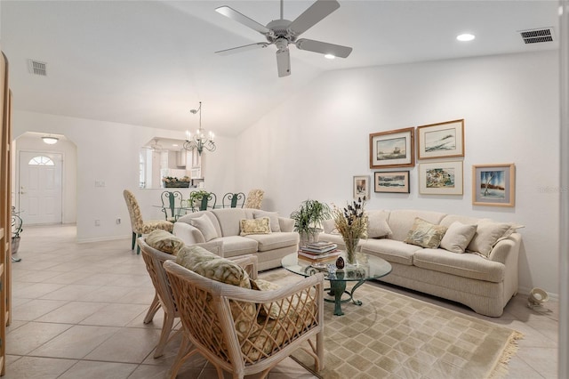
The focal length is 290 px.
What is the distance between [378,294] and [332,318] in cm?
86

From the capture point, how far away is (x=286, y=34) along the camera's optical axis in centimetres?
258

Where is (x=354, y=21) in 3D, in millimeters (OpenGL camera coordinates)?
(782, 1878, -3211)

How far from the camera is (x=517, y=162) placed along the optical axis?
3.41 metres

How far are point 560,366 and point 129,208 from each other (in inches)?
222

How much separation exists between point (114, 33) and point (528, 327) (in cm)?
563

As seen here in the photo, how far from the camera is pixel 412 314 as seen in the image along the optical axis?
9.16 feet

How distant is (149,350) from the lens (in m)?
2.21

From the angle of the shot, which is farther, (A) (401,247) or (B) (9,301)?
(A) (401,247)

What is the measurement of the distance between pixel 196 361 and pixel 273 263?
7.40 feet

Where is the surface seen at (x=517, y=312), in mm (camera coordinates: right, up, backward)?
(2339, -1234, -2871)

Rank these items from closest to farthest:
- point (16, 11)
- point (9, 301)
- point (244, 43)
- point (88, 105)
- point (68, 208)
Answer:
point (9, 301) < point (16, 11) < point (244, 43) < point (88, 105) < point (68, 208)

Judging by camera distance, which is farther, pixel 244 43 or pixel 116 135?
pixel 116 135

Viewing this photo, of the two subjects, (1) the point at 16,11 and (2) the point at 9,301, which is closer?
(2) the point at 9,301

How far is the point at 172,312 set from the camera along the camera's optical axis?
2.07 meters

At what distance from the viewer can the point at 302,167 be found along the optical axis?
19.6 ft

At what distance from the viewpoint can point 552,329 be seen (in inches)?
99.1

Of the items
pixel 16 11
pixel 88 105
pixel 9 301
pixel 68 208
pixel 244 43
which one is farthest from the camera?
pixel 68 208

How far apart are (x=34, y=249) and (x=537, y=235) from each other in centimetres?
778

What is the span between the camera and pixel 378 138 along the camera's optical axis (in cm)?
476

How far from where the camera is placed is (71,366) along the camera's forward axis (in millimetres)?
2018

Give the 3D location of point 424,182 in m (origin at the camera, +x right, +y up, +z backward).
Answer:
(2.07, 0.10, -4.23)

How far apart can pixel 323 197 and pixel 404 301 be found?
9.00 ft
